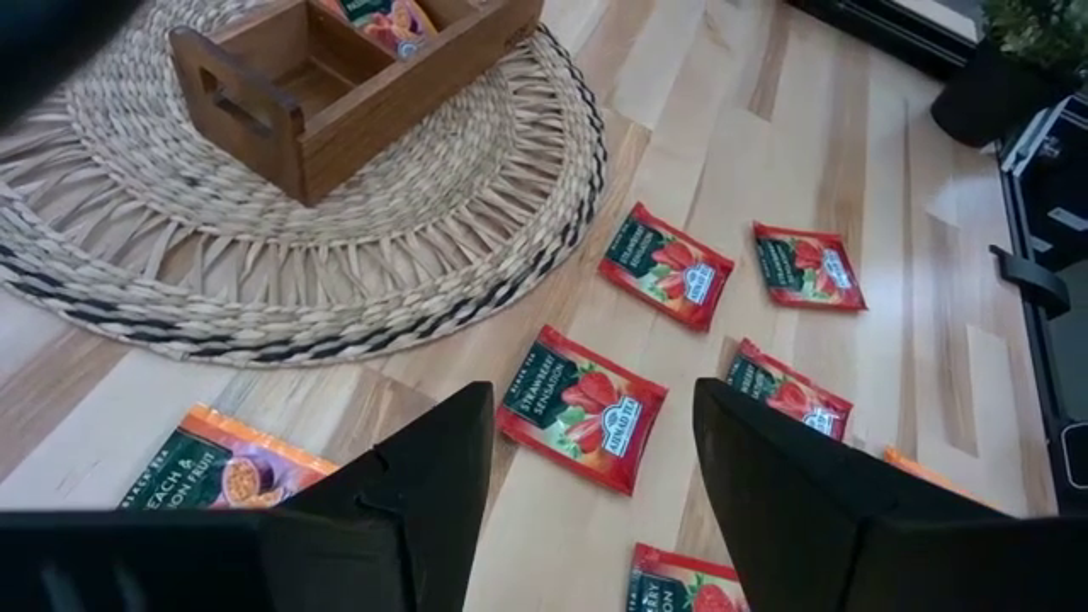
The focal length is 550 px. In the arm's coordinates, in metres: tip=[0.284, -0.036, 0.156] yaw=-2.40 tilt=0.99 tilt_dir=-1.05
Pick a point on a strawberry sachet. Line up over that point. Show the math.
Strawberry sachet: at (580, 408)
Spot straight below the gripper: (457, 559)
Error right in the image ≈ 0.056 m
Error up in the image ≈ 0.073 m
Image right, in the arm's axes = (cos(yaw), sin(yaw)) = (cos(-2.40), sin(-2.40)) = (-0.737, -0.675)
Image up, in the arm's axes = (-sin(yaw), cos(yaw)) = (0.675, -0.737)
Move = error right × image right + error up × image up = 0.056 × (-0.737, -0.675) + 0.073 × (0.675, -0.737) = (0.008, -0.092) m
New position = tip + move = (0.284, -0.036) + (0.008, -0.092) = (0.292, -0.128) m
Length of the move = √(0.008² + (-0.092)²) = 0.092 m
Lined up to begin with (within 0.02 m)? 0.092 ≥ 0.02, so no
